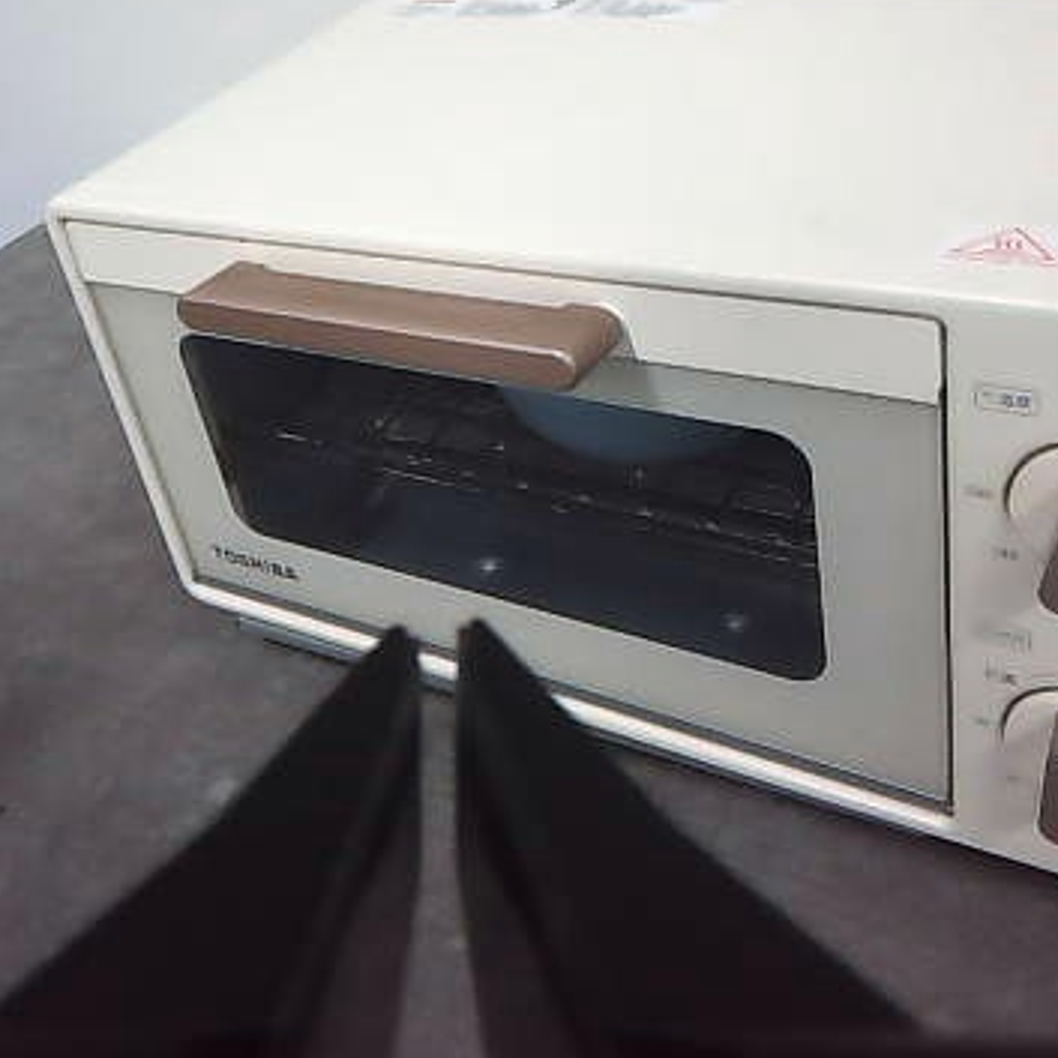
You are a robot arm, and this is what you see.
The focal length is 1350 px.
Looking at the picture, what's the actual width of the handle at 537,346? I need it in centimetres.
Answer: 2.1
